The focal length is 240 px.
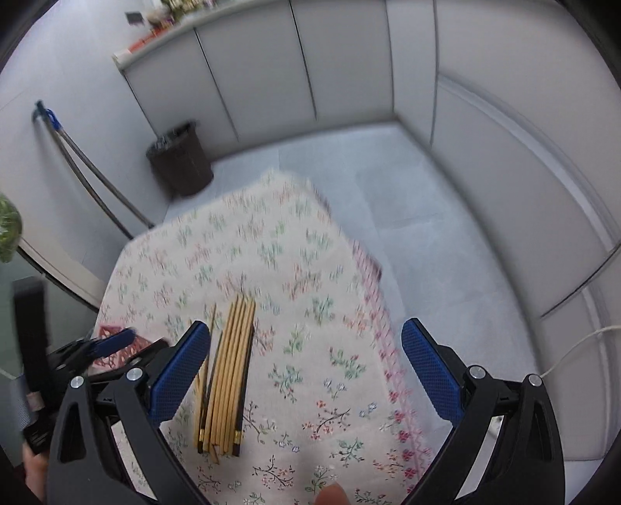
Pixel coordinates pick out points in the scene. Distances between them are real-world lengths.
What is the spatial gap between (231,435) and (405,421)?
227 millimetres

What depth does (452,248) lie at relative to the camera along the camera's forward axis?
633 mm

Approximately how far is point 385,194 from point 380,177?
0.095m

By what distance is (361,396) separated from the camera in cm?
25.1

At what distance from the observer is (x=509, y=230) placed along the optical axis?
1.542 feet

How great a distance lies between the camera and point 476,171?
0.559 metres

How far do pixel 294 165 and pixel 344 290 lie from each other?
0.807 metres

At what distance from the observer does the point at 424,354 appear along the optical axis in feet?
0.295

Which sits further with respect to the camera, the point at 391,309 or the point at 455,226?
the point at 455,226

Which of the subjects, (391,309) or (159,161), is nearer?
(391,309)

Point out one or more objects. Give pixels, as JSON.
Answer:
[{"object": "mop handle", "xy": [94, 169]}]

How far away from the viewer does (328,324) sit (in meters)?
0.318

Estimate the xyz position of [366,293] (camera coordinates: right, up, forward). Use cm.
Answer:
(8.7, -5.3, 33.2)

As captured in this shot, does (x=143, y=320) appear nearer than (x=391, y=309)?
Yes

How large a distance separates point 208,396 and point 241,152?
116.5cm

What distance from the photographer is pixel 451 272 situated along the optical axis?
23.26 inches

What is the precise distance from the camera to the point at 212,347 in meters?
0.333

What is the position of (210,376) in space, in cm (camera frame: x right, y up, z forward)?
(-14.1, -17.7, 30.4)
